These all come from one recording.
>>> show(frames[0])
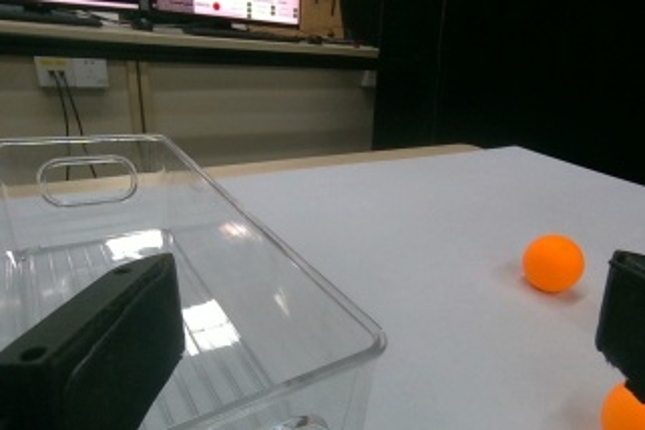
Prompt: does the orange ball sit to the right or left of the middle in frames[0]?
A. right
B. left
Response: A. right

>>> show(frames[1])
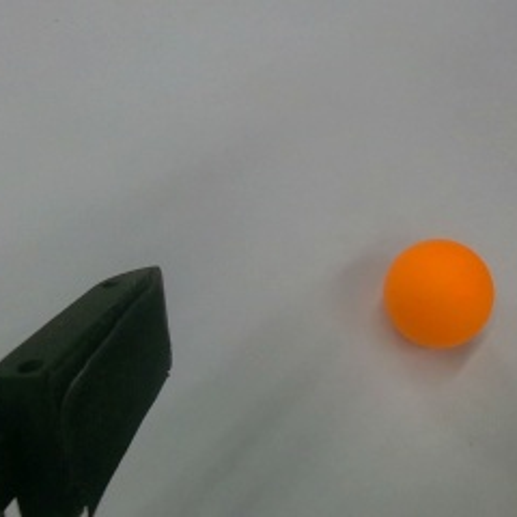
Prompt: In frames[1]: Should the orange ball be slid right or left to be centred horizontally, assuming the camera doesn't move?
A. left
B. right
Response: A. left

